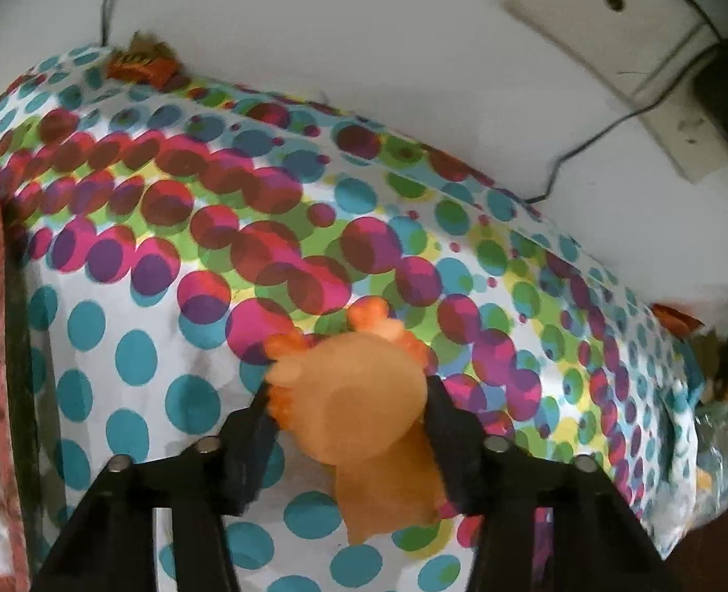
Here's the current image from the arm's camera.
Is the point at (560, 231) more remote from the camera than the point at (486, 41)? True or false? True.
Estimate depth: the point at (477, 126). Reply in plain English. The camera is 17.0 centimetres from the point at (477, 126).
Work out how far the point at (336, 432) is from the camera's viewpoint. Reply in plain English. Approximately 9.2 centimetres.
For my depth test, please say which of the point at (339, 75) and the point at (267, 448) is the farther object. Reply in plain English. The point at (339, 75) is further away.
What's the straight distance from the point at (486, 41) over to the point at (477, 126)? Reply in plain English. Around 5.9 centimetres, point to point.
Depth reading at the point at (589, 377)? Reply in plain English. About 17.7 centimetres.
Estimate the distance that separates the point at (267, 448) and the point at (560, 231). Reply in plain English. Best guess: 24.2 centimetres.
